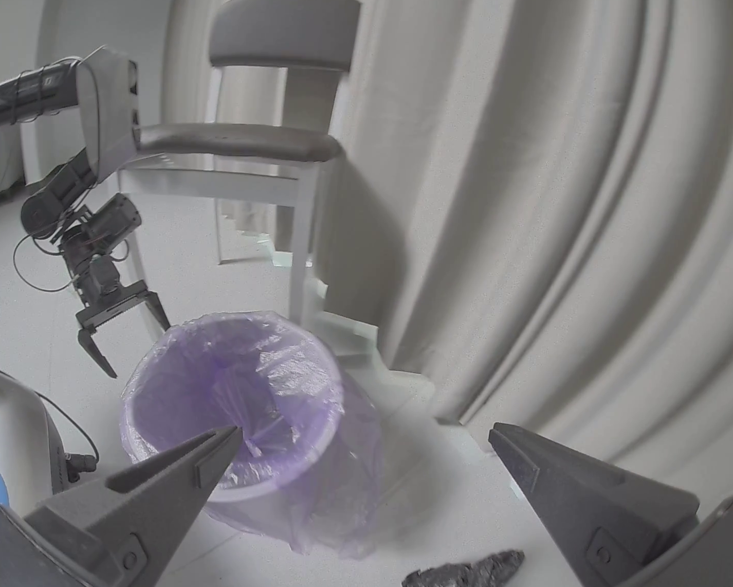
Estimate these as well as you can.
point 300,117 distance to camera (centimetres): 64
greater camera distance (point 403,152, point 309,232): point 403,152
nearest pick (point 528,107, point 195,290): point 528,107
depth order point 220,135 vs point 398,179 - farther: point 398,179
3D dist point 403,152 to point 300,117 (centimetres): 38
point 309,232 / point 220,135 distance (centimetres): 19
